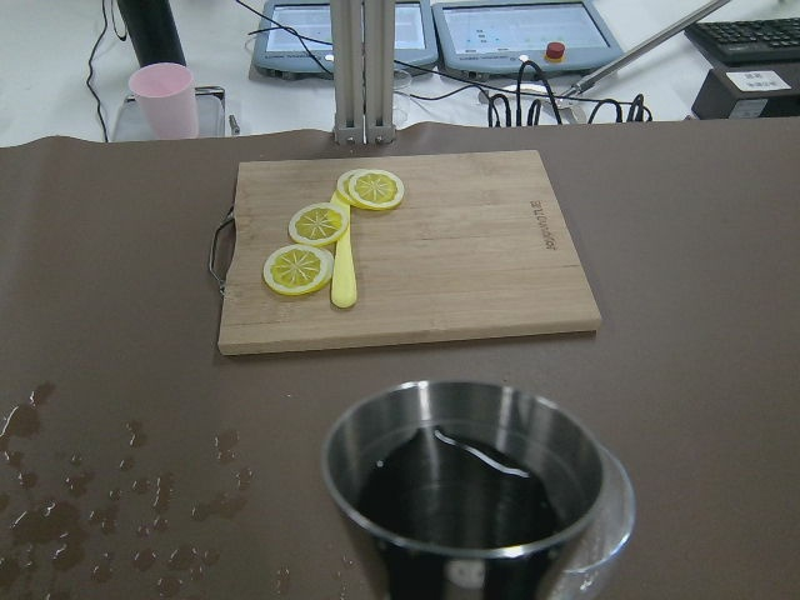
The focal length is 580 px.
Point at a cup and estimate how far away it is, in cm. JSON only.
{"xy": [163, 86], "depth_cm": 71.1}
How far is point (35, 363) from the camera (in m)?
0.485
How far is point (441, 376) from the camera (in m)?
0.485
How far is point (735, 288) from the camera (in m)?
0.553
